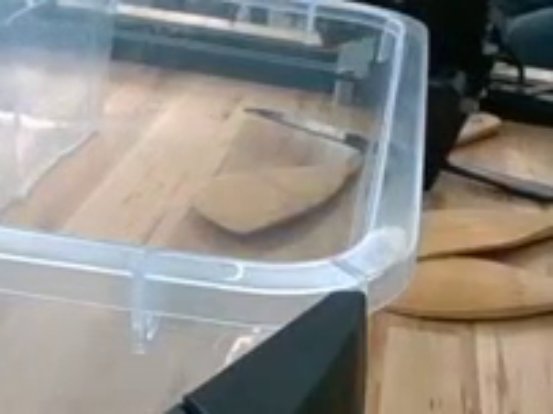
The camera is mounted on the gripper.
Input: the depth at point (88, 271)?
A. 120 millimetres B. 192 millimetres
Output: B
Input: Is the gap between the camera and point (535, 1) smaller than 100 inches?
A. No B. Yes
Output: B
